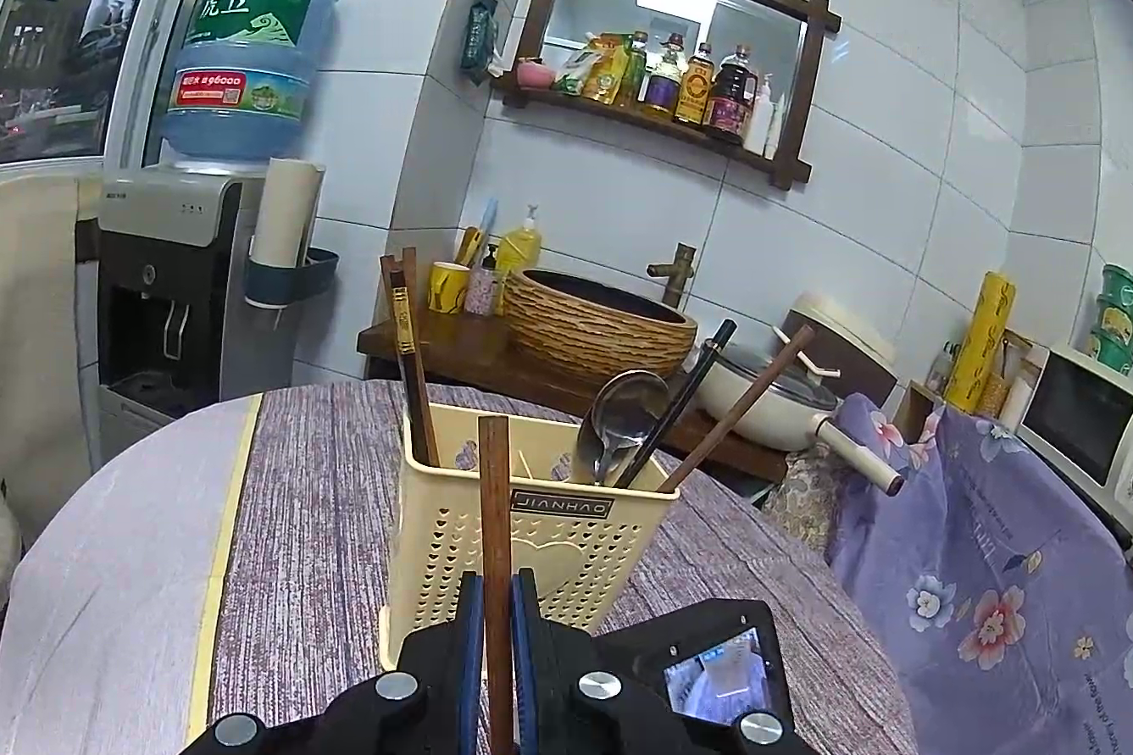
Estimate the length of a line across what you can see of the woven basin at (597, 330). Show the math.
Physical size ~ 34.0 cm
Edges: (504, 301), (684, 357)
Size in the image = sqrt((684 - 504)**2 + (357 - 301)**2) = 189 px
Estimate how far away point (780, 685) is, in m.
0.167
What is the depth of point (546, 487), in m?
0.236
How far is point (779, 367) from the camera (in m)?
0.233
